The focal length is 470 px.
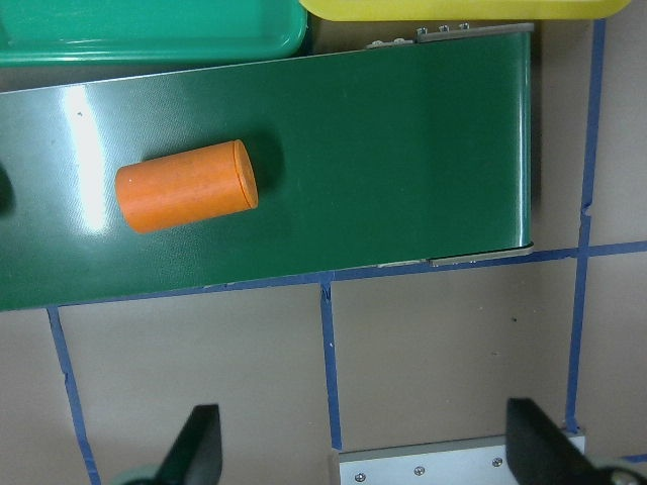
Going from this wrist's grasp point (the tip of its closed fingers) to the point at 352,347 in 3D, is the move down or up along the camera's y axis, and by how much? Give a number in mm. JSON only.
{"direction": "down", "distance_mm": 41}

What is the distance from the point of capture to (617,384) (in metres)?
0.471

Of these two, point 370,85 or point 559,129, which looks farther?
point 559,129

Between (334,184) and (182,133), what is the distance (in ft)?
0.357

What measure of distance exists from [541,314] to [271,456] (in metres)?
0.298

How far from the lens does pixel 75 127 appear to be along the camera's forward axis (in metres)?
0.314

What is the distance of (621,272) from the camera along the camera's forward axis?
43.6cm

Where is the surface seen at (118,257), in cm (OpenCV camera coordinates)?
(-14.8, 1.0, 33.7)

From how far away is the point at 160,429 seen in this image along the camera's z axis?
458mm

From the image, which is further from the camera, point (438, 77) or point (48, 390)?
point (48, 390)

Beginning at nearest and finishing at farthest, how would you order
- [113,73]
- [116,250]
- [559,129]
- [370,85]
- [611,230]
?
[370,85]
[116,250]
[113,73]
[559,129]
[611,230]

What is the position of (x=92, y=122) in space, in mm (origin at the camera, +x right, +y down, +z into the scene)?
(-156, -80, 314)

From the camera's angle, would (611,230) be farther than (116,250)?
Yes

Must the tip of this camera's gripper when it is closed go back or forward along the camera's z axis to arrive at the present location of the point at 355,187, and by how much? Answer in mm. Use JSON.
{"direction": "forward", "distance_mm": 171}

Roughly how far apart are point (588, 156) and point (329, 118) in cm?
24.0

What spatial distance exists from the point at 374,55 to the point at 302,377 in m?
0.294

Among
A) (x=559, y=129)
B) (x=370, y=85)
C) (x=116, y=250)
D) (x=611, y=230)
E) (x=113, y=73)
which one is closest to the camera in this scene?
(x=370, y=85)

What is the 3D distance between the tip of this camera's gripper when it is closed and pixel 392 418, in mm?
334

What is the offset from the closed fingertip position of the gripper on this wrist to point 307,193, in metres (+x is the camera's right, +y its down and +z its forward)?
(-0.024, -0.092, 0.171)

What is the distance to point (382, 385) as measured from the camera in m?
0.456

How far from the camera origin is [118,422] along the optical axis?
1.487 ft

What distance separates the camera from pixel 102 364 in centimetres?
43.5

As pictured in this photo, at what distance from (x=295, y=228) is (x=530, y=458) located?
0.764ft

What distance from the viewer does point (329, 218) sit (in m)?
0.336

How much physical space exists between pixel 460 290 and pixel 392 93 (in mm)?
202

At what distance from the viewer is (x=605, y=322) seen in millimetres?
450

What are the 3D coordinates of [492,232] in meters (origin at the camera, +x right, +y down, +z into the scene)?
(0.122, -0.007, 0.343)
